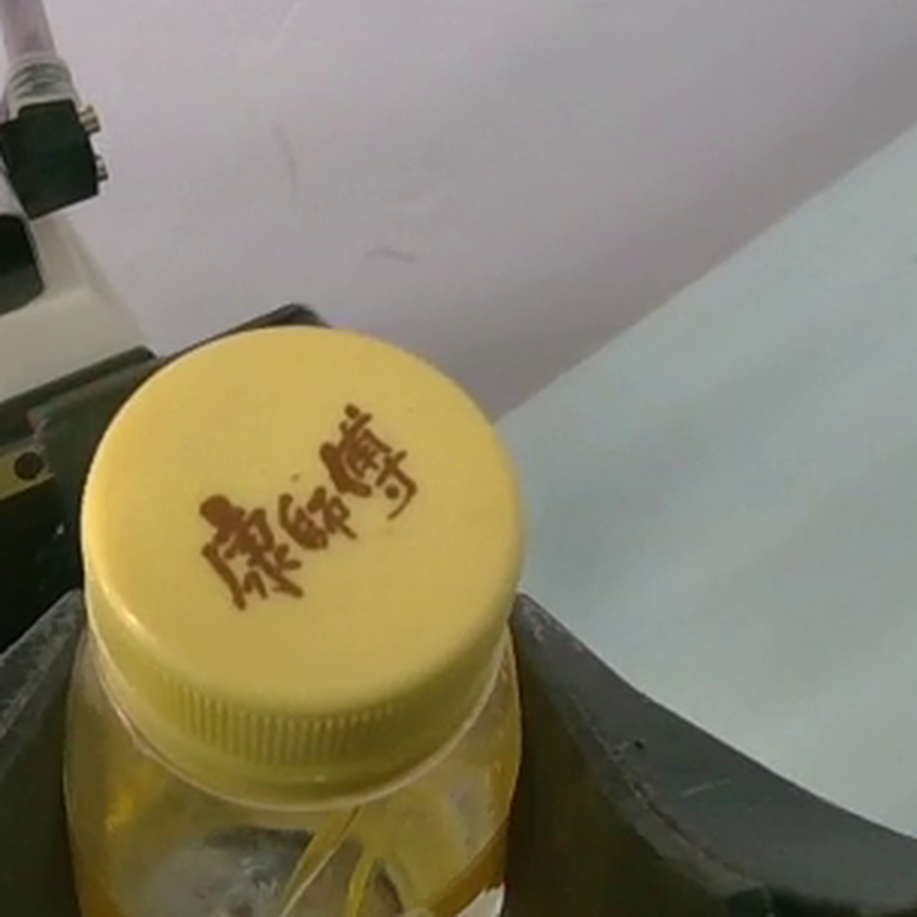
Would tapping the yellow cap at x=297, y=517 from the left move it closer to the middle of the image? -> yes
If the camera panned left, would the yellow plastic bottle at x=291, y=716's distance from the centre of the view grow? -> no
In a 1x2 grid whose cells are indexed by decreasing x, which cell contains the yellow plastic bottle at x=291, y=716, column 1 or column 0? -> column 1
